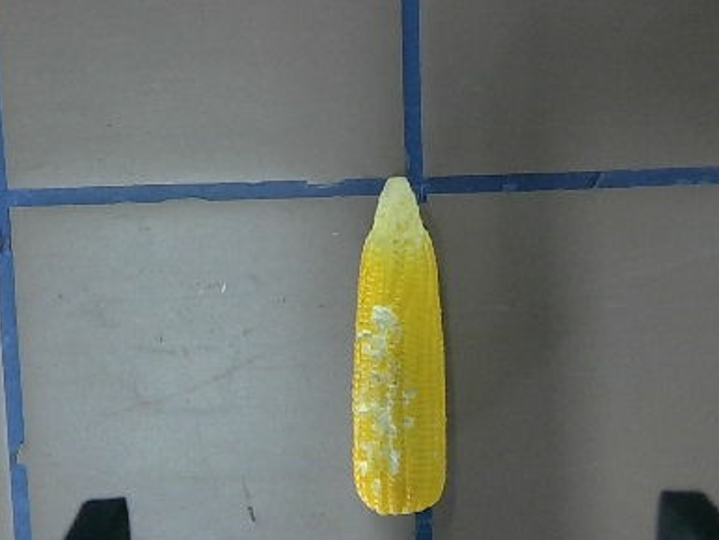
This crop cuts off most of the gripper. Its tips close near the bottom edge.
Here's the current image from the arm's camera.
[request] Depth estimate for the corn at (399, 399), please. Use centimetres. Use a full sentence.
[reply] The camera is separated from the corn at (399, 399) by 47.5 centimetres.
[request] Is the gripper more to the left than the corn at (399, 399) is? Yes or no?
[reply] Yes
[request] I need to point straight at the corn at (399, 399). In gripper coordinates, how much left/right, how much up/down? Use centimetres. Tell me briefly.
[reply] The gripper should go 3.1 centimetres right and 8.2 centimetres down.
